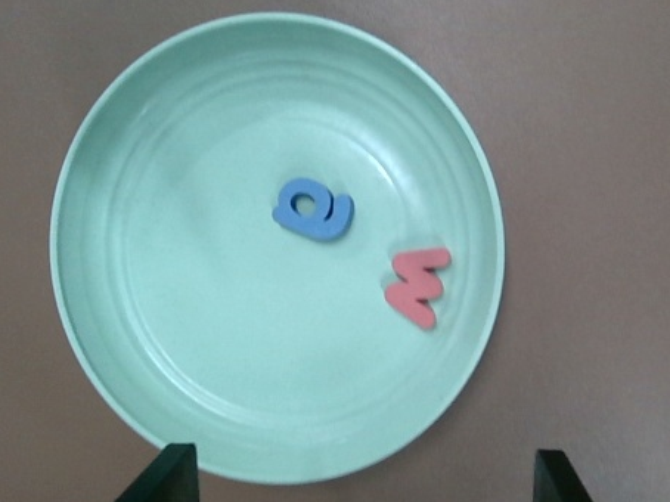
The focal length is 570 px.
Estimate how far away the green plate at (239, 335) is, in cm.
24.6
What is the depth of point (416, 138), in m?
0.251
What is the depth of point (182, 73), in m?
0.251
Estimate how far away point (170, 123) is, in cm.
26.0
